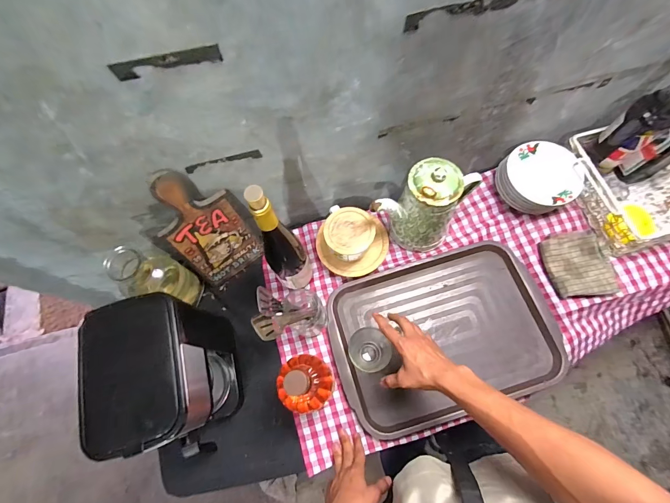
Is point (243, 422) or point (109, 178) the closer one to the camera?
point (109, 178)

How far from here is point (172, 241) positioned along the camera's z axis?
0.595 metres

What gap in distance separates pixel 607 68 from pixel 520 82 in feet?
0.545

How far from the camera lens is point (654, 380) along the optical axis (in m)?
1.238

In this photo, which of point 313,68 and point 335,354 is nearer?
point 313,68

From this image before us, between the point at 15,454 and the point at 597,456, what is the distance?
70.64 inches

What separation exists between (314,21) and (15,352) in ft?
5.626

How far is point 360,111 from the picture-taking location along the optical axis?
20.24 inches

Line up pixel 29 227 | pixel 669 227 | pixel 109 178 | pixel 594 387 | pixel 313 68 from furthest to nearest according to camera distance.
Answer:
pixel 594 387 > pixel 669 227 > pixel 29 227 > pixel 109 178 > pixel 313 68

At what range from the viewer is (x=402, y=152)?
2.128ft

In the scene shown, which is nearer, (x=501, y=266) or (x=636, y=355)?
(x=501, y=266)

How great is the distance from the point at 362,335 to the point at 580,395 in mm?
1115

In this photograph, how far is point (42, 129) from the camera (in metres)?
0.408

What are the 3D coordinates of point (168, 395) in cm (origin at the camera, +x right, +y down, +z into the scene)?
(-21.2, 18.4, 42.4)

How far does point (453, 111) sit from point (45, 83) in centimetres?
56.5

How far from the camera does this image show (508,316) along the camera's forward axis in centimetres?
67.6

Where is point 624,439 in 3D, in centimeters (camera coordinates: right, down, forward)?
(101.4, 65.9, 115.7)

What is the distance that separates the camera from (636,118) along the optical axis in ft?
1.928

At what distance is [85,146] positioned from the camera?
443 millimetres

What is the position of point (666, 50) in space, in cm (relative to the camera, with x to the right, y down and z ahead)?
(55.0, -33.3, 54.9)

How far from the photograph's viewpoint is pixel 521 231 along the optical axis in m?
0.713

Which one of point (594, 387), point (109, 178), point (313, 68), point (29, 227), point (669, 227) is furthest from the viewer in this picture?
point (594, 387)

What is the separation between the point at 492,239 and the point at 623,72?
0.362 metres
